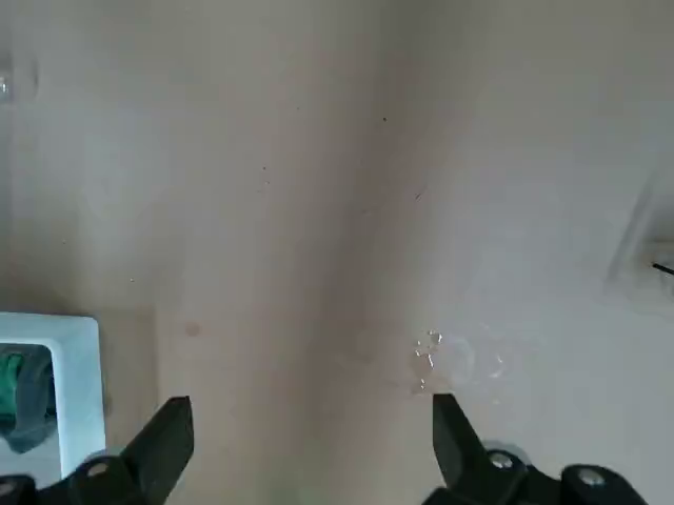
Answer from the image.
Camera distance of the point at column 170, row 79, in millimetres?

471

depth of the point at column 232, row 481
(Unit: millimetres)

613

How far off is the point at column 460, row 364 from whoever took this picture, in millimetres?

566

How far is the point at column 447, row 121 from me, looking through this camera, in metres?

0.484

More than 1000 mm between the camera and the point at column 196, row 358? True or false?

false

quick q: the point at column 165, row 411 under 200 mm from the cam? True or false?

true

